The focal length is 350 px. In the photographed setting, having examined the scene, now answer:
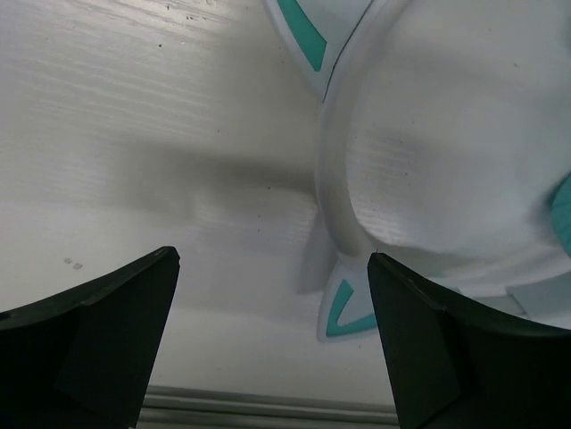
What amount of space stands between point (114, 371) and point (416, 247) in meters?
0.156

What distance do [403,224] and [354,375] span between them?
114 millimetres

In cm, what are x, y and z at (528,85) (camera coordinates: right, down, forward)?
(11.2, -6.1, 16.0)

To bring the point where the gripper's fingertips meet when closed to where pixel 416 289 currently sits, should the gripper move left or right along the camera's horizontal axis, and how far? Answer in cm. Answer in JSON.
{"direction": "right", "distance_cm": 4.3}

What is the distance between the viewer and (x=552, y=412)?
0.167 feet

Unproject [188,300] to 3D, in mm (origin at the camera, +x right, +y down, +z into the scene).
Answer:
(-53, 46, 193)

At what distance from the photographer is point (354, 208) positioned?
17.9cm

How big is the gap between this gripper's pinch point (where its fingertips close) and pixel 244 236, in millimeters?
34

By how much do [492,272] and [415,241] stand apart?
5.8 cm

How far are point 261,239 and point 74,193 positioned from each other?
90 millimetres

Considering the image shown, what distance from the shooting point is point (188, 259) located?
181mm

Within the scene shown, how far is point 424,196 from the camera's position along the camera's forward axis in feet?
0.590

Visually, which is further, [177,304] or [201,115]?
[177,304]

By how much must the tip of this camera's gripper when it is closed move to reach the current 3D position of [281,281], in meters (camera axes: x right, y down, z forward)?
(0.004, 0.018, 0.044)

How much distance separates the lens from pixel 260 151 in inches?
6.33

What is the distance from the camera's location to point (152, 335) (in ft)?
0.402

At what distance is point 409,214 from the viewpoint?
0.183 m

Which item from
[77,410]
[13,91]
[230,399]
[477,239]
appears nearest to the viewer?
[77,410]

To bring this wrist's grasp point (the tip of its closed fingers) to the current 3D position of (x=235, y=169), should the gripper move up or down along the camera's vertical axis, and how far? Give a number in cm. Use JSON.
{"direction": "up", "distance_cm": 3.9}

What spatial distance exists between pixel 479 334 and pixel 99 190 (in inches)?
6.27

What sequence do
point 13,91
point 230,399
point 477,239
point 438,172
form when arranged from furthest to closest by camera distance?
point 230,399
point 477,239
point 438,172
point 13,91

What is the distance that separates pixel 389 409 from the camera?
0.255 metres

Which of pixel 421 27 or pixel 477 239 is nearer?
pixel 421 27

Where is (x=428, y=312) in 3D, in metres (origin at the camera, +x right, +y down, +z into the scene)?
(0.035, 0.023, 0.086)

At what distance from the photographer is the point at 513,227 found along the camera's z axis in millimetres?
194

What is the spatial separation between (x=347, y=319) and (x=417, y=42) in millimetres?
132

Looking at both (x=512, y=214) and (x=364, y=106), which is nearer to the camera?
(x=364, y=106)
